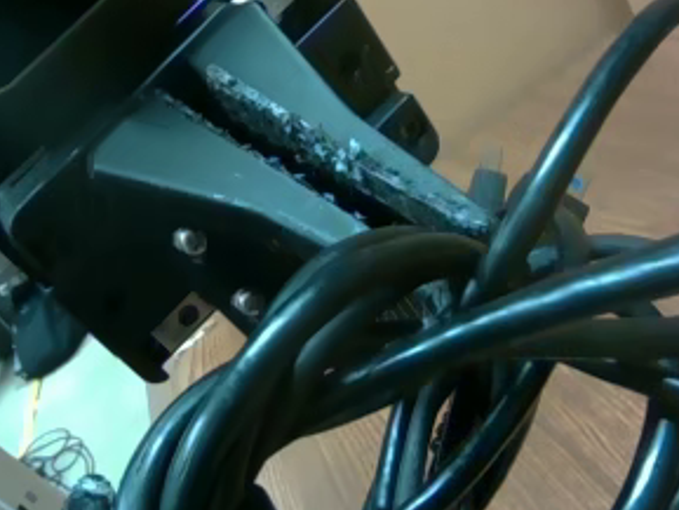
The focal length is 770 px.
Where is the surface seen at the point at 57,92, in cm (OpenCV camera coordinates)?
(-6.0, -3.5, 15.5)

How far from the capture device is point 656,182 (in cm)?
78.8

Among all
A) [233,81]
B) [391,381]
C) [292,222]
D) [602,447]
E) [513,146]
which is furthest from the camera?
[513,146]

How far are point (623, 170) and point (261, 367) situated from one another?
806 mm

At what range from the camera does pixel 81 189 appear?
15.2 cm

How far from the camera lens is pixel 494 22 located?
105.5cm

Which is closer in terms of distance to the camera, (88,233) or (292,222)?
(292,222)

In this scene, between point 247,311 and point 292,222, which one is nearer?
point 292,222

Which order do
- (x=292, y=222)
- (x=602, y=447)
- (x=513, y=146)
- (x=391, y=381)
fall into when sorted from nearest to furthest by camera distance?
(x=391, y=381), (x=292, y=222), (x=602, y=447), (x=513, y=146)

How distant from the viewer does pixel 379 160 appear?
0.439 feet

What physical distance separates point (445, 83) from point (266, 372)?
1.016 meters

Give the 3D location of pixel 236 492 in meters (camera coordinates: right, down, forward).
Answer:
(-0.011, 0.026, 0.083)

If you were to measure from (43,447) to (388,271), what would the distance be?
2.862 m

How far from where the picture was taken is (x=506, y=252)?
111 mm

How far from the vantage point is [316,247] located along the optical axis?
0.127 metres

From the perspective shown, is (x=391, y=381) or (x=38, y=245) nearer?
(x=391, y=381)

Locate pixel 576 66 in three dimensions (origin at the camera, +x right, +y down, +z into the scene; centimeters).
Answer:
(30.4, -24.7, 106.5)

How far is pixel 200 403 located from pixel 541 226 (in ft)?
0.183

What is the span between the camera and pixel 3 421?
3.015 m

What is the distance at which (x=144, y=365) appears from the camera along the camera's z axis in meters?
0.183

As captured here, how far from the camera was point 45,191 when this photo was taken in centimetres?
14.8

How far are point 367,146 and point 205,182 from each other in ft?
0.095

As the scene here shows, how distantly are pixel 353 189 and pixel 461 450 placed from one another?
51 millimetres
